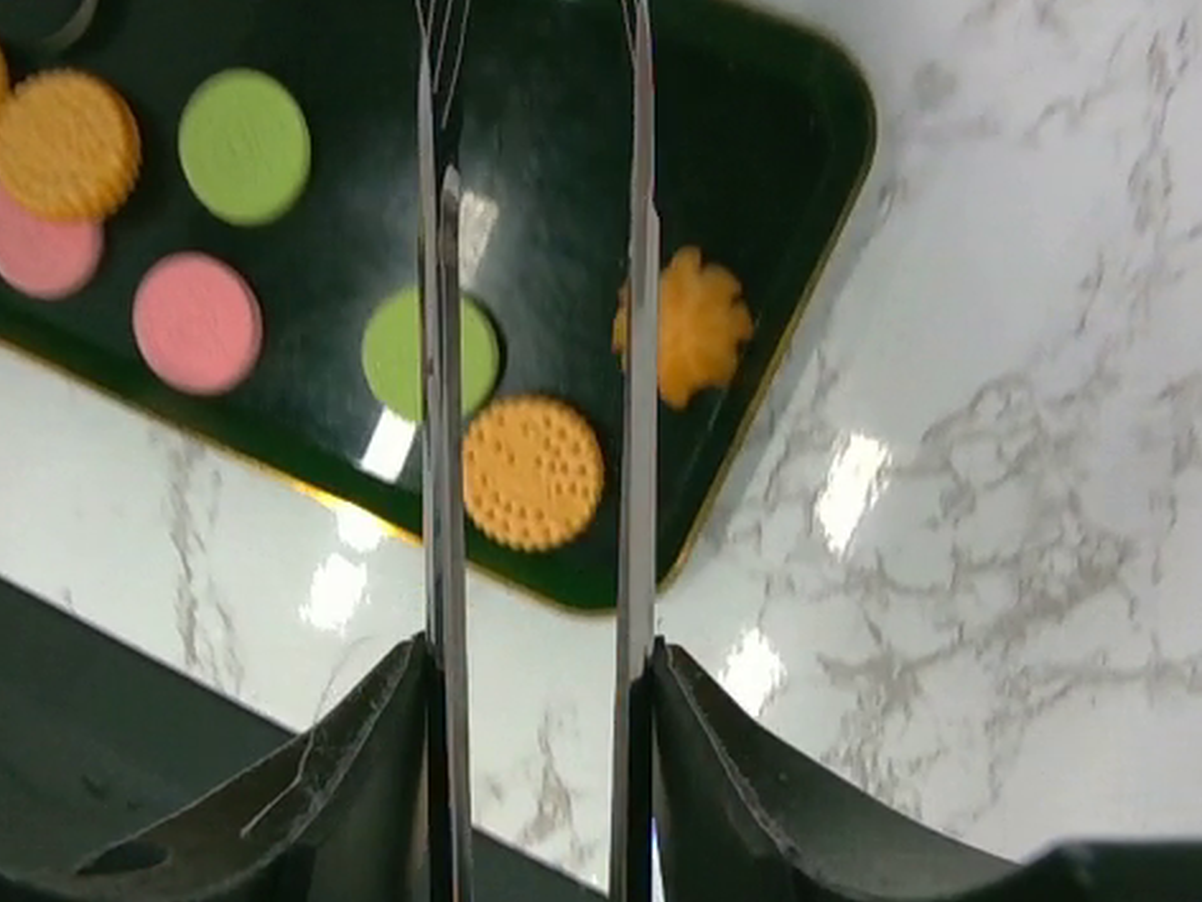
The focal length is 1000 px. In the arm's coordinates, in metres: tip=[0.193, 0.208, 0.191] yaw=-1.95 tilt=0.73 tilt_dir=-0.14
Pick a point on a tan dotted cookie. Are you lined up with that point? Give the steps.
Tan dotted cookie: at (536, 470)
Going straight down, the gripper lands at: (657, 504)
Error right in the image ≈ -0.037 m
Error up in the image ≈ 0.011 m
Image right, in the arm's axes = (cos(yaw), sin(yaw)) = (cos(-1.95), sin(-1.95)) = (-0.370, -0.929)
Image up, in the arm's axes = (-sin(yaw), cos(yaw)) = (0.929, -0.370)
Move = error right × image right + error up × image up = -0.037 × (-0.370, -0.929) + 0.011 × (0.929, -0.370) = (0.024, 0.030) m
New position = tip + move = (0.193, 0.208) + (0.024, 0.030) = (0.217, 0.238) m
Length of the move = √(0.024² + 0.030²) = 0.038 m
Lined up (within 0.02 m)? 0.038 ≥ 0.02, so no
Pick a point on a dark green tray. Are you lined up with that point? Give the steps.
Dark green tray: at (762, 103)
Going straight down, the gripper lands at: (657, 504)
Error right in the image ≈ 0.031 m
Error up in the image ≈ 0.120 m
Image right, in the arm's axes = (cos(yaw), sin(yaw)) = (cos(-1.95), sin(-1.95)) = (-0.370, -0.929)
Image up, in the arm's axes = (-sin(yaw), cos(yaw)) = (0.929, -0.370)
Move = error right × image right + error up × image up = 0.031 × (-0.370, -0.929) + 0.120 × (0.929, -0.370) = (0.100, -0.073) m
New position = tip + move = (0.193, 0.208) + (0.100, -0.073) = (0.293, 0.135) m
Length of the move = √(0.100² + (-0.073)²) = 0.124 m
Lined up (within 0.02 m)? 0.124 ≥ 0.02, so no
